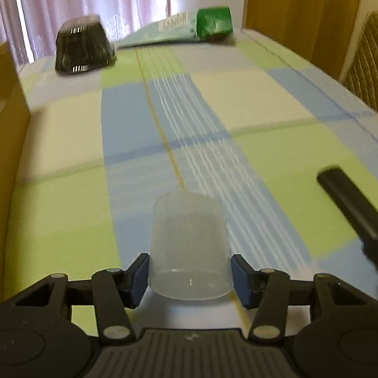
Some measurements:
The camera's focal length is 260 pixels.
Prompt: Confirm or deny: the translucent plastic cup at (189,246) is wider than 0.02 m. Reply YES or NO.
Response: YES

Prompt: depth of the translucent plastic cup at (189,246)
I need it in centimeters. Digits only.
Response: 14.1

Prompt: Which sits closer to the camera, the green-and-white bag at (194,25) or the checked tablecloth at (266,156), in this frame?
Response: checked tablecloth

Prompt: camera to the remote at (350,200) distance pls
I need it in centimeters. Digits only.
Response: 21.2

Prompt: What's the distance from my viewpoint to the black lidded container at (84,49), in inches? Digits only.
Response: 14.9

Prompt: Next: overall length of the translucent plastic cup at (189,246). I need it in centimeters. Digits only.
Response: 6.7

